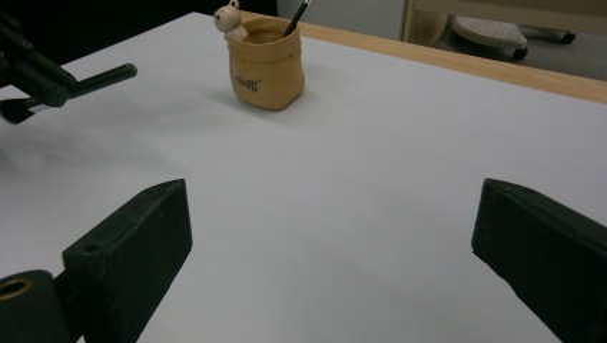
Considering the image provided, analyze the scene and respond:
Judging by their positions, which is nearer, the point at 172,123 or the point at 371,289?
the point at 371,289

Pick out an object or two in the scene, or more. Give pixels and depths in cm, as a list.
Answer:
- cup (264,65): 31.1 cm

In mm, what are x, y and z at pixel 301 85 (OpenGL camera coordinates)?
(-2, 97, -352)

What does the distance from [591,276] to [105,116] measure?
0.434 meters

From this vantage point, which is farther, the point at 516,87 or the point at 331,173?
the point at 516,87

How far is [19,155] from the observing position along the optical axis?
0.327 meters

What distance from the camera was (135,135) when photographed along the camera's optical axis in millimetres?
336

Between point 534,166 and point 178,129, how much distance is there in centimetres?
34.3

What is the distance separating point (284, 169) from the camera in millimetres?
281

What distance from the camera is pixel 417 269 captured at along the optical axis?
0.665 ft

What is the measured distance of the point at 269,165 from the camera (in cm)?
28.6

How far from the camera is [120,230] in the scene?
6.3 centimetres

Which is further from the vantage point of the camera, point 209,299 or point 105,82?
point 105,82

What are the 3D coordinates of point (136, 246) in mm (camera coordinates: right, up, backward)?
(-35, -16, -65)

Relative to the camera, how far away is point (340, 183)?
0.863 ft

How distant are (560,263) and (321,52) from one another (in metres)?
0.430

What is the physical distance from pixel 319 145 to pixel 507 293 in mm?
186

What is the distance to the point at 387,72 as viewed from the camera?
39.3 cm
